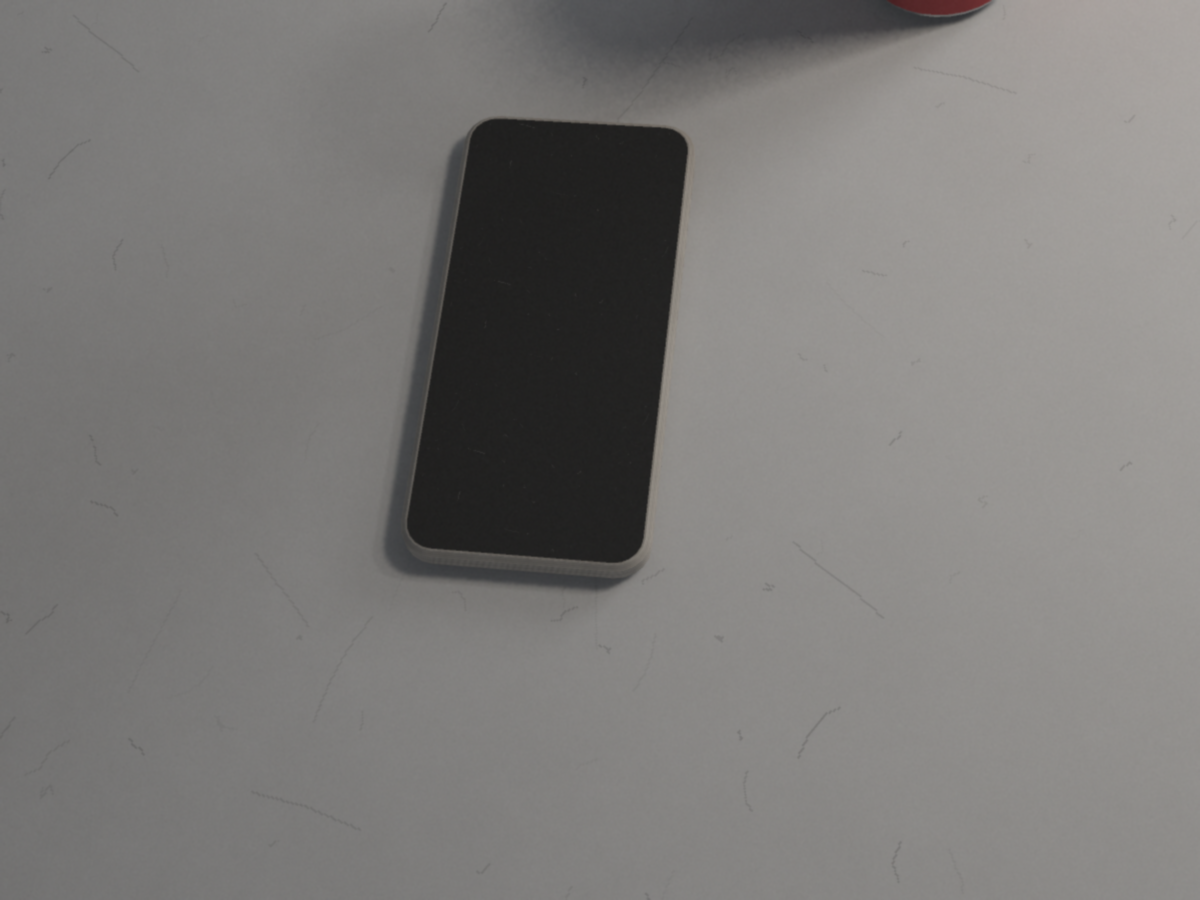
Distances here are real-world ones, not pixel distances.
The estimated distance from pixel (571, 286) to pixel (671, 49) is 0.095 m.
Pixel (181, 728) lies at roughly 0.579 m from the camera.
Straight-line distance, pixel (472, 538) to pixel (181, 728): 0.096 m.
The distance between the lens and pixel (472, 538) is 0.587 m.
Measured from the camera, pixel (335, 334) is 0.628 m away.
Measured from the camera, pixel (671, 49) is 0.662 m away.
Relative to the camera, pixel (571, 286) sits at a depth of 0.619 m.
The distance from the camera to pixel (133, 317) is 0.635 m.
